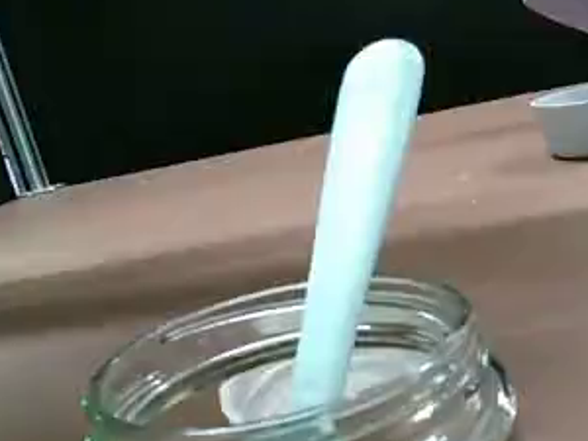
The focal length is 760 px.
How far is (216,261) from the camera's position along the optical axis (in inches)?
21.66

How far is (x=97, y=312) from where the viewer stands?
488 millimetres

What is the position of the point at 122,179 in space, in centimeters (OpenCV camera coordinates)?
(-27.7, -6.3, 130.4)

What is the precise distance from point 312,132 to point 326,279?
1142 mm

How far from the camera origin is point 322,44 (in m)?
1.25

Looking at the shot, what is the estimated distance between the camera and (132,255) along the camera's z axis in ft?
2.12

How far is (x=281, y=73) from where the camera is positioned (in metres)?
1.27

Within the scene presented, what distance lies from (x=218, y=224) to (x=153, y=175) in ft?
1.82

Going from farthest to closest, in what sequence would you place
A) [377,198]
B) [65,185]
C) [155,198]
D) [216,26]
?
[65,185] → [216,26] → [155,198] → [377,198]

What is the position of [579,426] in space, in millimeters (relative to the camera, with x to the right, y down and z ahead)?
(86, 62, 215)

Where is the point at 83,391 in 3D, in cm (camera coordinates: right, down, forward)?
(-9.5, 7.8, 35.1)

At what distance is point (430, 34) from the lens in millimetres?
1222

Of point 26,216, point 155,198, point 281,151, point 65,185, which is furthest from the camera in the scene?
point 65,185

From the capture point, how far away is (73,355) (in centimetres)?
40.9

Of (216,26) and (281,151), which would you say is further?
(216,26)

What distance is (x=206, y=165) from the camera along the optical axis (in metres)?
1.23

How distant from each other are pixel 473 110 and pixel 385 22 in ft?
0.65

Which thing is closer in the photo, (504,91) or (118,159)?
(504,91)

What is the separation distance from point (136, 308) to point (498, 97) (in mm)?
931

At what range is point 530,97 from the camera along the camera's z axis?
1.20 meters

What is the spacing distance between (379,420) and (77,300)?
17.23 inches

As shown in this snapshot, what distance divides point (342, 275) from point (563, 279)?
228 mm

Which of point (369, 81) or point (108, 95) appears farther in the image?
point (108, 95)
